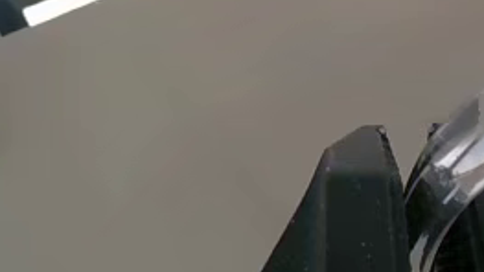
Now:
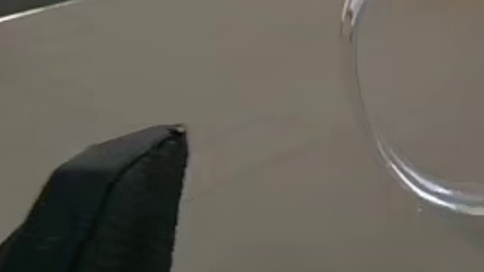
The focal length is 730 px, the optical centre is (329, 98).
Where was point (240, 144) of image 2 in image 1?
hidden
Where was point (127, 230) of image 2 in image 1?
on the gripper
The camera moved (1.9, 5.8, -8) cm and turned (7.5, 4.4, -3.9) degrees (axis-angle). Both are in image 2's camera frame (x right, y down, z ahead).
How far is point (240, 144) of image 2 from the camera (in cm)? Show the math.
Match in image 1: hidden, so can't triangulate
Estimated depth ≈ 28.8 cm
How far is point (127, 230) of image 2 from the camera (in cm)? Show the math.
Match in image 1: it moves with the camera, so can't triangulate
Estimated depth ≈ 7.7 cm
